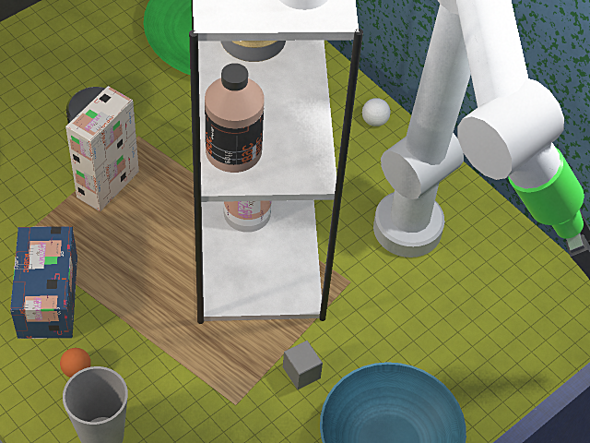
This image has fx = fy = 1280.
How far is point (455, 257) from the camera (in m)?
1.809
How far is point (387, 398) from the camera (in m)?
1.664
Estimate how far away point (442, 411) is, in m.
1.639
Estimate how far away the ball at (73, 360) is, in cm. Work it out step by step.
True size ≈ 3.7 cm
Endpoints: (61, 368), (87, 353)
Size in the image = sqrt((87 - 61)^2 + (368 - 353)^2) = 30 px
Distance from the camera = focal length * true size / size in the image = 1280 * 3.7 / 30 = 157.9 cm
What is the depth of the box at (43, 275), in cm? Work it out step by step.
True size ≈ 14.8 cm
Endpoints: (40, 337), (47, 227)
Size in the image = sqrt((47 - 40)^2 + (337 - 227)^2) = 110 px
Distance from the camera = focal length * true size / size in the image = 1280 * 14.8 / 110 = 172.2 cm
